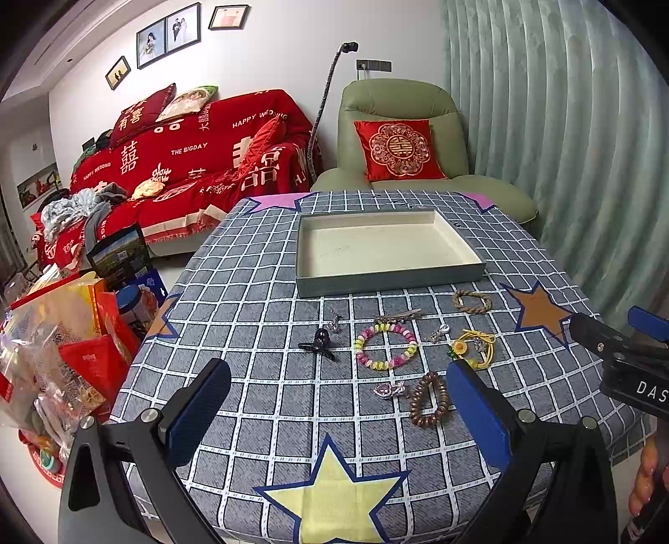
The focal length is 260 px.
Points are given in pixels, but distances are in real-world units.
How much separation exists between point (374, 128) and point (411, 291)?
1138 millimetres

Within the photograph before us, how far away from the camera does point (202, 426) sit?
7.4cm

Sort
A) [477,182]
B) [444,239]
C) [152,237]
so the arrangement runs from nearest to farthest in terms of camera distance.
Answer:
[444,239], [477,182], [152,237]

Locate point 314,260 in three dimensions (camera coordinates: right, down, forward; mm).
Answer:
(-39, -44, 429)

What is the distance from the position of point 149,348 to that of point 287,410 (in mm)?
214

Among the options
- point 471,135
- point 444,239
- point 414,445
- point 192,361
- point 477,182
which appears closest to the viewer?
point 414,445

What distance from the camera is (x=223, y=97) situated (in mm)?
1433

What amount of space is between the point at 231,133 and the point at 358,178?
1.042 metres

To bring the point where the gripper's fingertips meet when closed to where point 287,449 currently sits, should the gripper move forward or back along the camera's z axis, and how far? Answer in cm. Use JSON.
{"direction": "forward", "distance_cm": 6.9}

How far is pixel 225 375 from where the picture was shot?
0.097m

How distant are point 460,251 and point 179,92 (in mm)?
2290

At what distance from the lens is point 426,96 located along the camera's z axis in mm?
1162

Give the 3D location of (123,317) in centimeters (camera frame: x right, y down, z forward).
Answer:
(-49.0, 7.1, 43.9)

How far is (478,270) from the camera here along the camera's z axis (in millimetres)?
360

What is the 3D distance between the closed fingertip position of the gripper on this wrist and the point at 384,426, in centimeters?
13.6

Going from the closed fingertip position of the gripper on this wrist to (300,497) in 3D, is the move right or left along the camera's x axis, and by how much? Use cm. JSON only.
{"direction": "left", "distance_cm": 3.2}

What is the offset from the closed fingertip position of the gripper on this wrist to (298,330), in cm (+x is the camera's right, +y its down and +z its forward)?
(-4.8, 2.0, 18.5)

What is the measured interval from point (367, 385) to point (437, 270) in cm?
19.5

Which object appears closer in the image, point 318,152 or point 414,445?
point 414,445

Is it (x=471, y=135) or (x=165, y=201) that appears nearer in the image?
(x=165, y=201)

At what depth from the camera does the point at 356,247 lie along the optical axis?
455 mm

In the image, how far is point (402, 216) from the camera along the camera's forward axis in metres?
0.516

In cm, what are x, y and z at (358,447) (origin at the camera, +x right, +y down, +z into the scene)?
(1.9, 14.5, 20.1)

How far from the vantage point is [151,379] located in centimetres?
24.6

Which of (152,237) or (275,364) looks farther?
(152,237)

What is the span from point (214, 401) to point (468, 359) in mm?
273

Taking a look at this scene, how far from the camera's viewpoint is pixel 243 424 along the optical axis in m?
0.218
